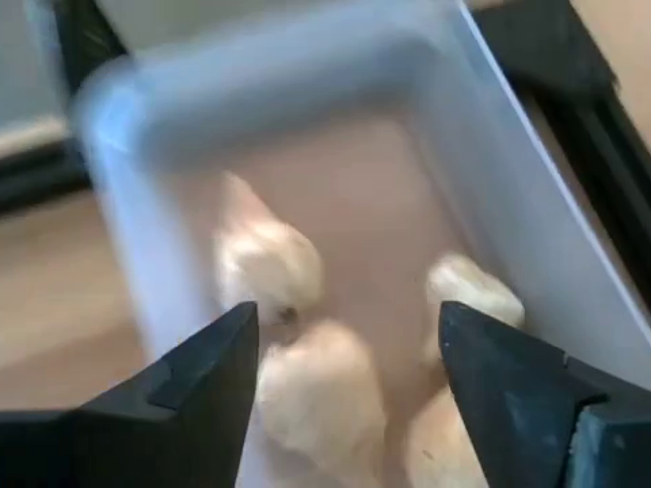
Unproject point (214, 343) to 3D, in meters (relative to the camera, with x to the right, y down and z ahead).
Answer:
(-0.020, 0.018, 0.078)

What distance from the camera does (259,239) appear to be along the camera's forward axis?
0.158m

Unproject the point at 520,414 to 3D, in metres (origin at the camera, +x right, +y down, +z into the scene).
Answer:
(0.032, 0.028, 0.072)

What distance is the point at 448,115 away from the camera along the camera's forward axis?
0.587 ft

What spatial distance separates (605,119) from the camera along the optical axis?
189 millimetres

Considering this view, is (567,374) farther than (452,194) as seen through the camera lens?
No

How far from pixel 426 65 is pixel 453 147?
0.035 meters

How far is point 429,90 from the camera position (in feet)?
0.595

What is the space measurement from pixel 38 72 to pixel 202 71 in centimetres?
12.5

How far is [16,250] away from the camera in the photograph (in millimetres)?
190

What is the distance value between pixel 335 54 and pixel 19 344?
174mm

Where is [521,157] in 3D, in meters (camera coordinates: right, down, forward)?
(0.066, -0.029, 0.149)

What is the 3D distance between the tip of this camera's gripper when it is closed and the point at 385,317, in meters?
0.077

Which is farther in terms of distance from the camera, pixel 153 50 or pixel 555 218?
pixel 153 50

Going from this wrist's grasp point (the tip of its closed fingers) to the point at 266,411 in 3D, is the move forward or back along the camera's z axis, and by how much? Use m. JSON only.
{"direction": "forward", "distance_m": 0.038}

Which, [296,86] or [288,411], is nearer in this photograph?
[288,411]

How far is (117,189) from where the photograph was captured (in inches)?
5.21

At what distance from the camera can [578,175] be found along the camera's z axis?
19.5cm

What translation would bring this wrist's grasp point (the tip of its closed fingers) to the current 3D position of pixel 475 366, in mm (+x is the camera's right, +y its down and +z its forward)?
(21, 5, -23)

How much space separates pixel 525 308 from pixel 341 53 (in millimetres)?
117

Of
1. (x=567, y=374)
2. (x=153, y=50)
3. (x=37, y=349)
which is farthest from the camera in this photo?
(x=153, y=50)

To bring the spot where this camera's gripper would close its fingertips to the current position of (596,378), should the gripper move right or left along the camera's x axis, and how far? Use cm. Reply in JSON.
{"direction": "right", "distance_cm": 3.3}

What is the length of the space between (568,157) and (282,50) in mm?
134

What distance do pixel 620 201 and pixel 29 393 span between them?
256 mm

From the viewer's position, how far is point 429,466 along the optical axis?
143 mm

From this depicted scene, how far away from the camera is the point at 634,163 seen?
0.185 m

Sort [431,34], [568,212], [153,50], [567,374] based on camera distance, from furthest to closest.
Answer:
[153,50] → [431,34] → [568,212] → [567,374]
